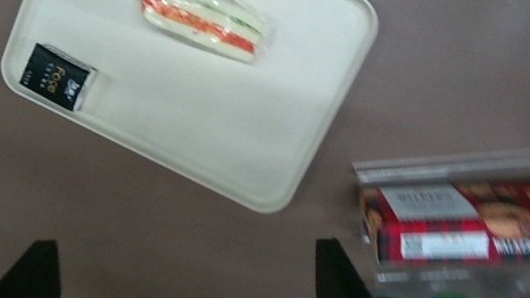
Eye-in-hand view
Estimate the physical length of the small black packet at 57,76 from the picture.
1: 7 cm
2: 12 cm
1: 7 cm
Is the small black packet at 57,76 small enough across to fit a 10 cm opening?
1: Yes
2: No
1: Yes
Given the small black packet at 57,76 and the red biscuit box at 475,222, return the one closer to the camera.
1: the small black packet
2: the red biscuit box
2: the red biscuit box
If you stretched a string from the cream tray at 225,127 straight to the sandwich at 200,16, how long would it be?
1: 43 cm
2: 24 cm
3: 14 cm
3: 14 cm
